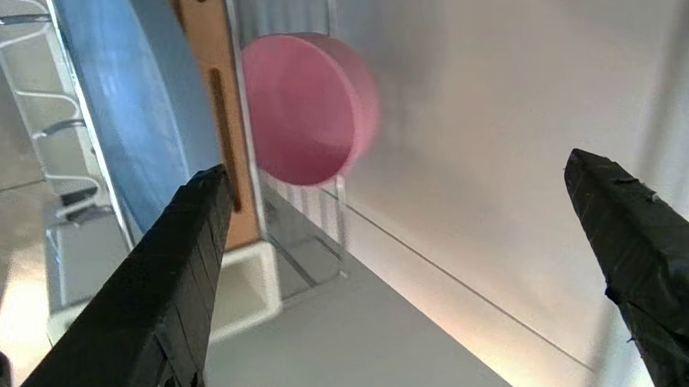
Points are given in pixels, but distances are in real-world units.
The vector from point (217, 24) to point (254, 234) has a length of 16 cm.
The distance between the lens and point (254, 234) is 37 cm.
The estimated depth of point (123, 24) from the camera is 23 cm.
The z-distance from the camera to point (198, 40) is 31 cm.
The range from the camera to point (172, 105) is 23 cm.
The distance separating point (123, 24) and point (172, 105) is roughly 5 cm.
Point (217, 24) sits 31 cm from the camera.
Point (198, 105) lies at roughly 23 cm from the camera.
